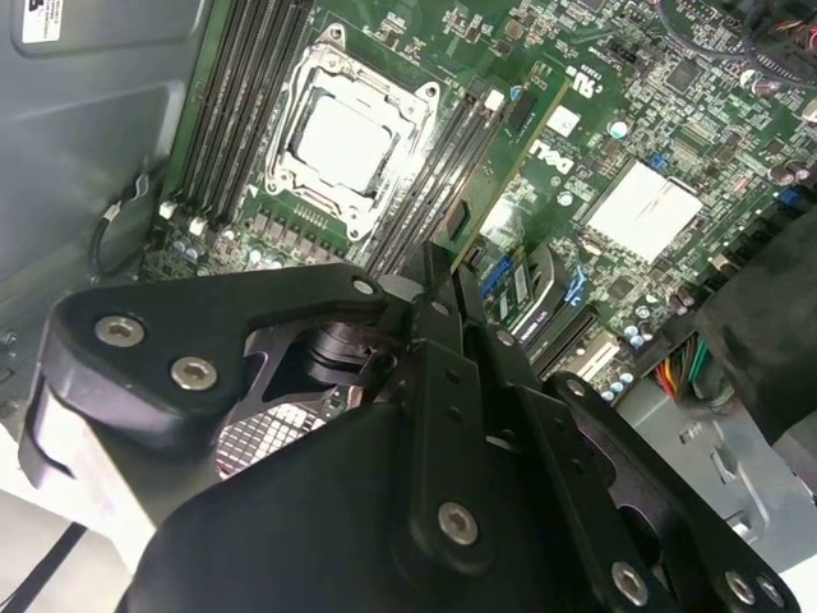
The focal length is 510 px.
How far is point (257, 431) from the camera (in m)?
0.419
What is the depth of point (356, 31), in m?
0.252
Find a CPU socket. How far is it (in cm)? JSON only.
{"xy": [352, 130], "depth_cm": 27.1}
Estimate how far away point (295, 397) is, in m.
0.103
